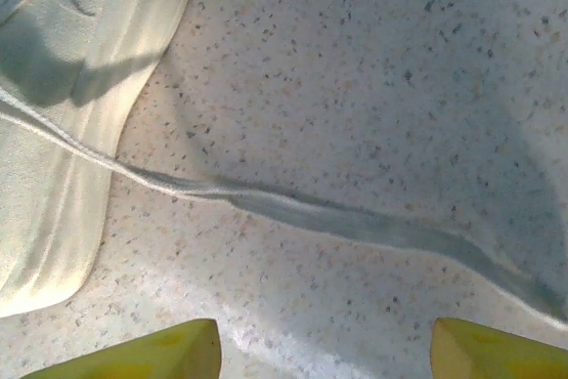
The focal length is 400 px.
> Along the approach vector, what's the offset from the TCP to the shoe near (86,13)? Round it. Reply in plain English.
Around 0.11 m forward.
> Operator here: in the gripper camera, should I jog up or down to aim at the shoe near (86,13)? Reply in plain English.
In the picture, up.
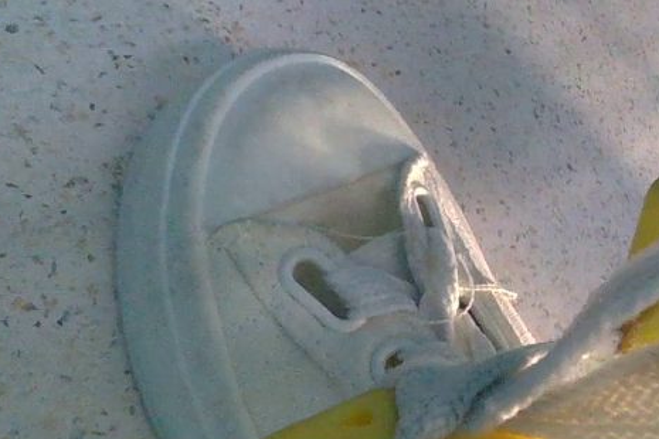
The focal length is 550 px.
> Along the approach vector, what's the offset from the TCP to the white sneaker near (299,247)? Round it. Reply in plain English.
Around 0.05 m forward.
